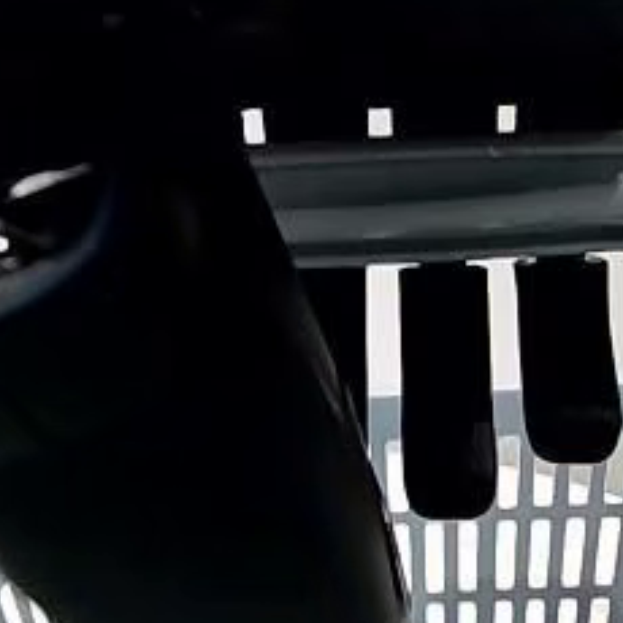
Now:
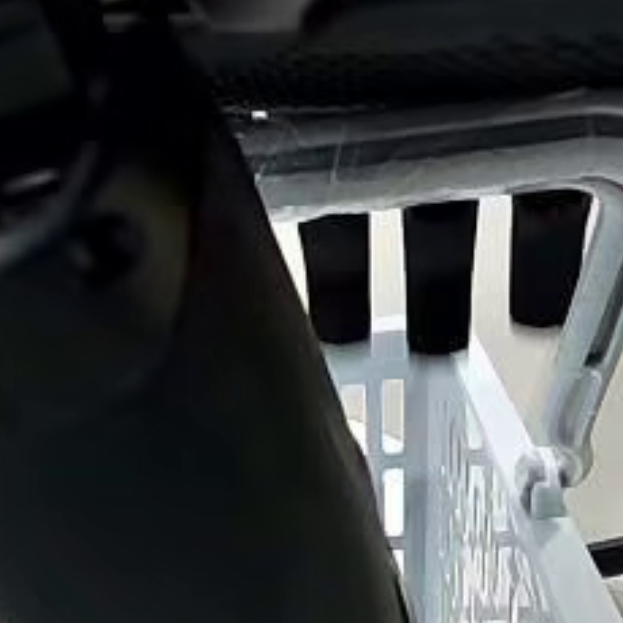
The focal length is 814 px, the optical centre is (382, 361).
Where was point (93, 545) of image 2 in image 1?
on the gripper
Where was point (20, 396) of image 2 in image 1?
on the gripper
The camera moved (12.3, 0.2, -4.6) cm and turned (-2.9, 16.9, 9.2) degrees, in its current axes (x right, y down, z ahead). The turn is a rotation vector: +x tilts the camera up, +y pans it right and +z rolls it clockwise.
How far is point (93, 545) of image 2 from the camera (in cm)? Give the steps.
Same point in image 1: it moves with the camera, so can't triangulate
Depth: about 6.0 cm
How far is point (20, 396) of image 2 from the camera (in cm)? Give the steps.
Same point in image 1: it moves with the camera, so can't triangulate
Depth: about 5.4 cm
